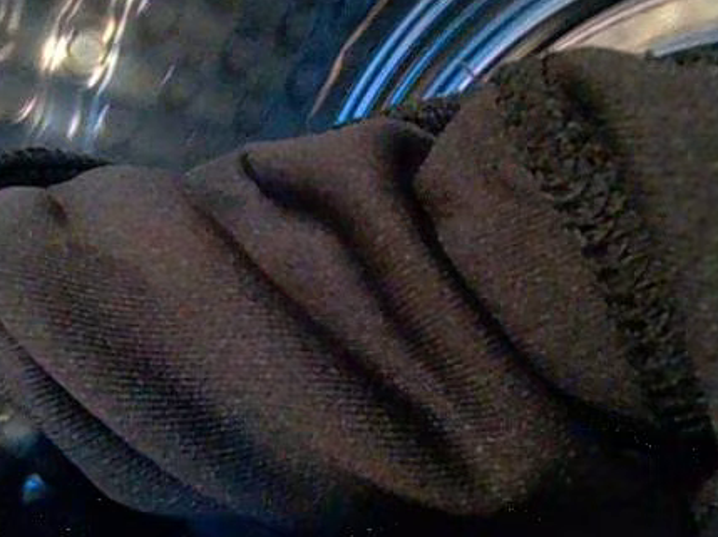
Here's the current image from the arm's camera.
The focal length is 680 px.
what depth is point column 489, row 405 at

That's 0.062 metres.

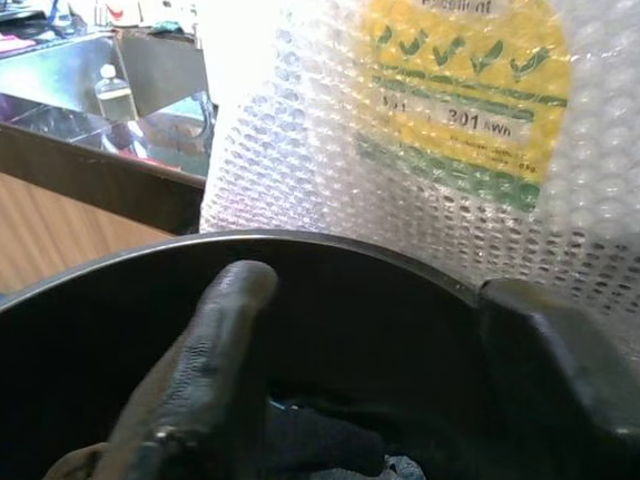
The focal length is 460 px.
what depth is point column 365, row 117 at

That's 0.192 metres.

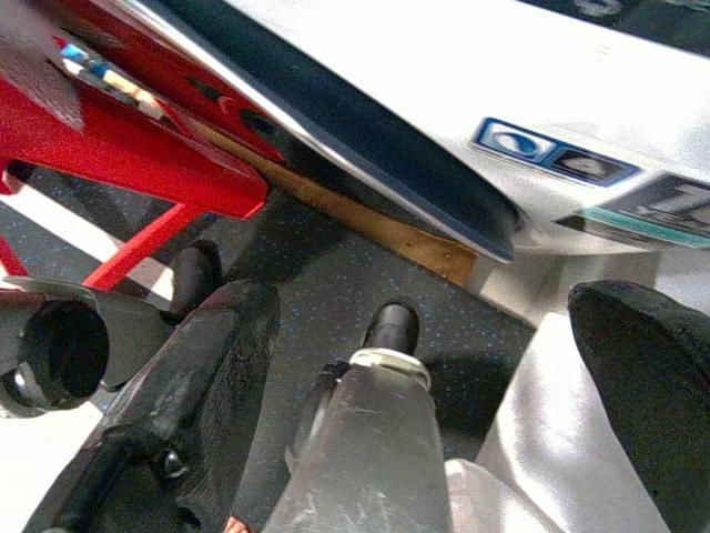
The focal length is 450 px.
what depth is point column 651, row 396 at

That's 0.074 metres.

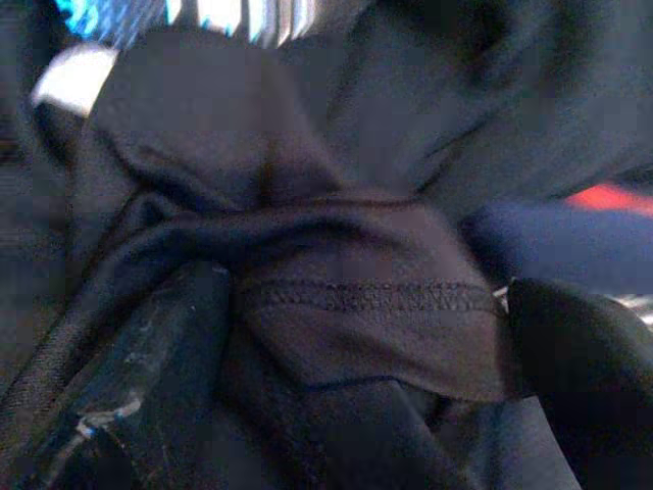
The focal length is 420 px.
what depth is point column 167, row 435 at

That's 0.064 metres.

